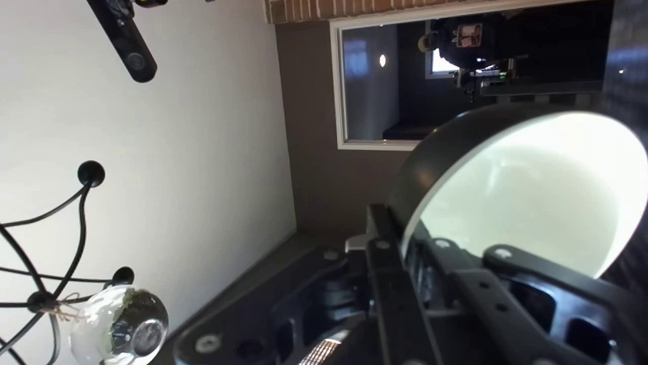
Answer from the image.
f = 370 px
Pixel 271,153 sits 3.21 m from the camera.
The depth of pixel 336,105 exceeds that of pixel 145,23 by 1.16 m.
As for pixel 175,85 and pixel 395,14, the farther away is pixel 395,14.
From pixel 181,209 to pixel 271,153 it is 1.02 m.
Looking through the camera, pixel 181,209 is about 2.40 m away.
